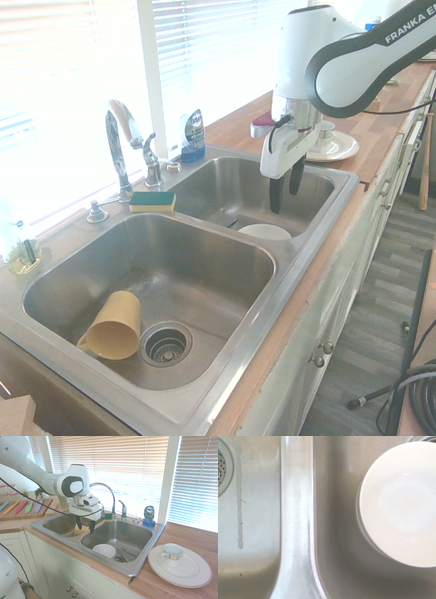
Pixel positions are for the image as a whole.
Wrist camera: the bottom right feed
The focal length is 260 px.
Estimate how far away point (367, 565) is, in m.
0.399
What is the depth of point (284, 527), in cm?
21.2
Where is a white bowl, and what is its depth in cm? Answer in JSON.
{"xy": [420, 503], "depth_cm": 35.0}
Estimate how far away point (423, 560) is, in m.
0.309
